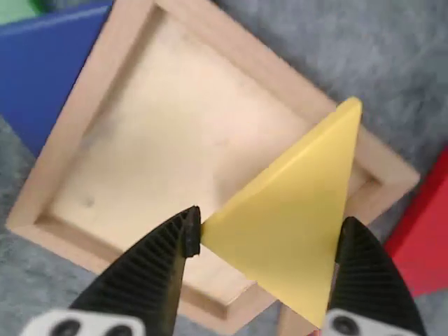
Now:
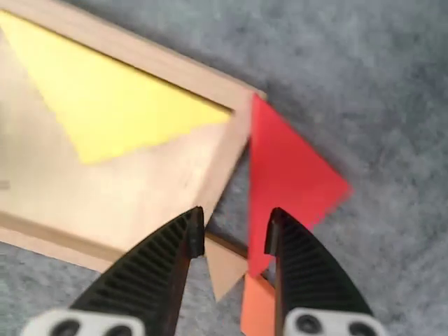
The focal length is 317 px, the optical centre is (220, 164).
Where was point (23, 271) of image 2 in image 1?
[75, 286]
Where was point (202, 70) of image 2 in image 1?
[361, 128]
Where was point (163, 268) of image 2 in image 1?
on the gripper
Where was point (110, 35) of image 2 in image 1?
[280, 73]
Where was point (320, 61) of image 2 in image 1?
out of view
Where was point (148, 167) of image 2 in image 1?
hidden
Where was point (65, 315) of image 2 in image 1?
on the gripper
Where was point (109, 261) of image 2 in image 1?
[183, 294]
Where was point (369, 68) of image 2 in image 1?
out of view
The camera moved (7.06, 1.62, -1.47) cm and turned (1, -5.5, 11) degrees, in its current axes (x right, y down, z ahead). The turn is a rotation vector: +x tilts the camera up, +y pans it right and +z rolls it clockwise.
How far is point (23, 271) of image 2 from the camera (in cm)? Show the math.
Same point in image 1: (75, 286)
Lens distortion: small
Without the rotation = (75, 286) rotated by (-1, 5.5, -11) degrees = (135, 310)
Parallax in x = 135 - 23 = 112 px
Pixels from centre = 135 - 220 = -85 px
Depth = (focal length * move right - pixels from centre * move ahead) / parallax = (317 * 7.06 - (-85) * (-1.47)) / 112 = (2238.02 - 124.95) / 112 = 2113.07 / 112 = 18.9 cm
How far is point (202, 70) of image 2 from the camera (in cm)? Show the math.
Same point in image 1: (361, 128)
Lens distortion: small
Without the rotation = (361, 128) rotated by (-1, 5.5, -11) degrees = (389, 102)
Parallax in x = 389 - 202 = 187 px
Pixels from centre = 389 - 220 = 169 px
Depth = (focal length * move right - pixels from centre * move ahead) / parallax = (317 * 7.06 - 169 * (-1.47)) / 187 = (2238.02 - (-248.43)) / 187 = 2486.45 / 187 = 13.3 cm
